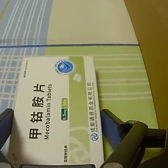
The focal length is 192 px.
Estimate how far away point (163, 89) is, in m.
0.15
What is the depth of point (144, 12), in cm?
18.9
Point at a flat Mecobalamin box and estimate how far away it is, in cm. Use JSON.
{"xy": [57, 107], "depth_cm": 13.7}
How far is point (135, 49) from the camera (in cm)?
22.0
